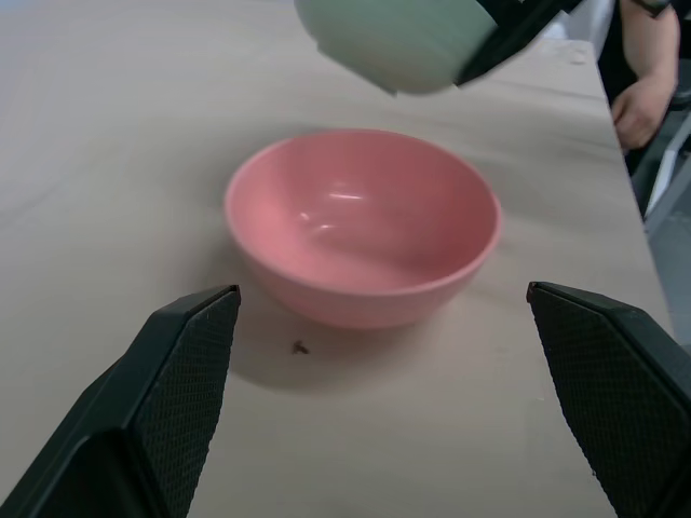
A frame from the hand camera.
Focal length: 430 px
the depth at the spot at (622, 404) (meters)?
roughly 0.068 meters
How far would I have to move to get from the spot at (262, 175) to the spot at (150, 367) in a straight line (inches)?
roughly 7.8 inches
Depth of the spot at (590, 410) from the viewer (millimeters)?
roughly 77 millimeters
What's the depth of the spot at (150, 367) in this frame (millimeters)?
roughly 63 millimeters
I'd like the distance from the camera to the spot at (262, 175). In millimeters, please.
roughly 249 millimeters
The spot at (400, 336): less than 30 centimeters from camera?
yes
